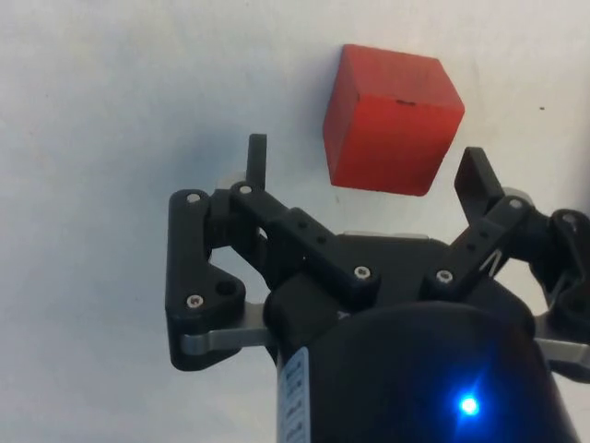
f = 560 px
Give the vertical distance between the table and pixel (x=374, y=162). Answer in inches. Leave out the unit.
2.0
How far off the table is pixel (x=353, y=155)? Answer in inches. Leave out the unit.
2.1
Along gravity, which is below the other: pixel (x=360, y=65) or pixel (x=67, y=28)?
pixel (x=67, y=28)
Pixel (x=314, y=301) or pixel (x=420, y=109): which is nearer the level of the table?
pixel (x=420, y=109)
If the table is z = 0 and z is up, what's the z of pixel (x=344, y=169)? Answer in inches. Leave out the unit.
2.0
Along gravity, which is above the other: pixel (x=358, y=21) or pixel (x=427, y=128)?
pixel (x=427, y=128)
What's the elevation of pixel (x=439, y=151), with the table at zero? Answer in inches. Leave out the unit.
2.1
